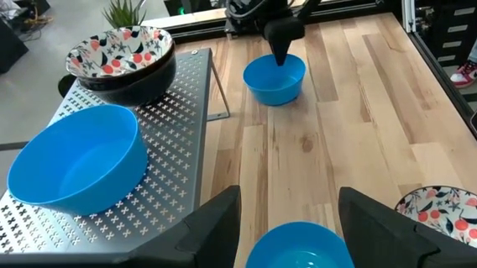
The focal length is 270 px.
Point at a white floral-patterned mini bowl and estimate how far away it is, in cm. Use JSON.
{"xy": [446, 207], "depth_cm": 32.6}
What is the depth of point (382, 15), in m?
0.684
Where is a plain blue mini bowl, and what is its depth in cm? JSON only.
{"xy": [272, 81], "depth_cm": 57.0}
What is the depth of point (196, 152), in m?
0.284
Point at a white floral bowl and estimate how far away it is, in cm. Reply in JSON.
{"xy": [123, 49], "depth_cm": 35.8}
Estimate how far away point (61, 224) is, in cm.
24.9
